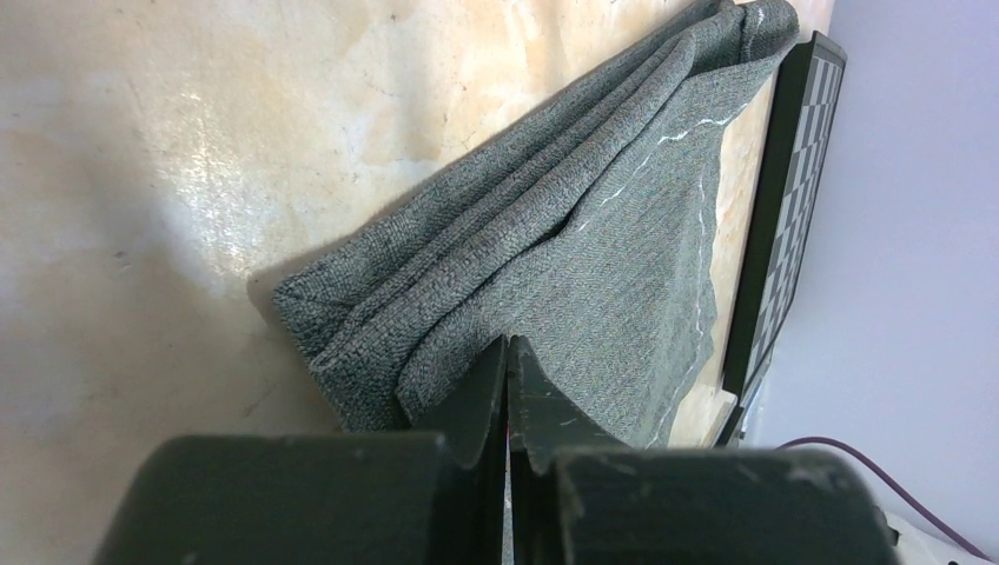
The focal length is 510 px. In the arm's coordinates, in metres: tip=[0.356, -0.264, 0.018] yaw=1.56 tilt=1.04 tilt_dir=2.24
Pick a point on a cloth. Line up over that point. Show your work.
Cloth: pixel (546, 244)
Going straight down, the gripper lands at: (496, 345)
Offset right in the image ~ 0.010 m
Offset up in the image ~ 0.031 m
Image right, in the arm's axes = (cos(yaw), sin(yaw)) = (cos(1.56), sin(1.56)) = (0.011, 1.000)
Image up, in the arm's axes = (-sin(yaw), cos(yaw)) = (-1.000, 0.011)
Move = offset right * image right + offset up * image up = 0.010 * (0.011, 1.000) + 0.031 * (-1.000, 0.011) = (-0.031, 0.010) m
Goal = tip + move = (0.356, -0.264) + (-0.031, 0.010) = (0.325, -0.254) m
Length of the move = sqrt((-0.031)**2 + 0.010**2) = 0.033 m
Lined up to begin with (within 0.02 m)? 0.033 >= 0.02, so no
